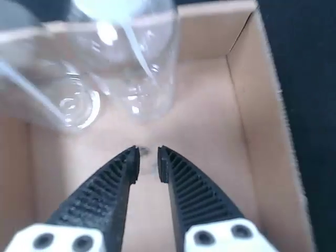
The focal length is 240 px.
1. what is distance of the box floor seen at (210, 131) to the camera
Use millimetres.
166 mm
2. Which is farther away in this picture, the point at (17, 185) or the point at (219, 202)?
the point at (17, 185)
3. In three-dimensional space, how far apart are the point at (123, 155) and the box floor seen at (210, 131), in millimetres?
70 mm
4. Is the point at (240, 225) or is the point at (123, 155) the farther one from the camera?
the point at (123, 155)
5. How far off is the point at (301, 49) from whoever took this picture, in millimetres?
175 mm
